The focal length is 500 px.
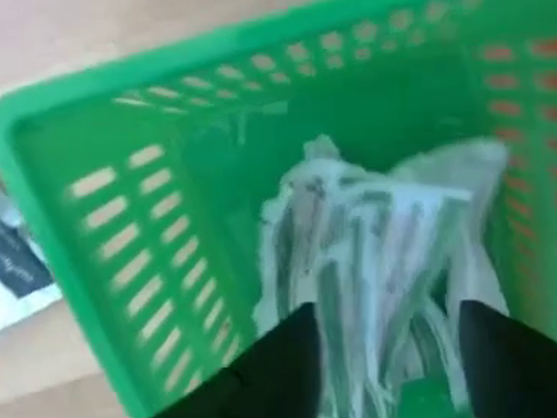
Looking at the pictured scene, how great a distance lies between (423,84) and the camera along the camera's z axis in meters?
0.134

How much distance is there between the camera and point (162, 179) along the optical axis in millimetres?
138

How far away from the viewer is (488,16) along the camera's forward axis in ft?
0.346

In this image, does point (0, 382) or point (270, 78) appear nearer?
point (270, 78)

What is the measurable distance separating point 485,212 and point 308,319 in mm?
68

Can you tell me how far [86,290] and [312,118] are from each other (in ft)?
0.241

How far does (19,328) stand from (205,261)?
70 mm

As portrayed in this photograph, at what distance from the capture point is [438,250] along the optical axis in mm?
111

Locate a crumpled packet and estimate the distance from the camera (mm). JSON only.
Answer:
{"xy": [374, 264], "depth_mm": 112}

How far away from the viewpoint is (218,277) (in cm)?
15.2

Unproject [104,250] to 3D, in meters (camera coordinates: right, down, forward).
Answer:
(-0.036, 0.009, 0.109)

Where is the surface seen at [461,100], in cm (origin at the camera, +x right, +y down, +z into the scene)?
(5.1, -3.0, 13.4)

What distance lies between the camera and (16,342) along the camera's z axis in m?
0.172

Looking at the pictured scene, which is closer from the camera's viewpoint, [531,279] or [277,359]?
[277,359]

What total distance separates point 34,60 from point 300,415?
0.119 metres

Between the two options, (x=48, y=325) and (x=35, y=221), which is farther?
(x=48, y=325)

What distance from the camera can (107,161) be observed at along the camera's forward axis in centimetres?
11.6

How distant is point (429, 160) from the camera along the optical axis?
0.131 m
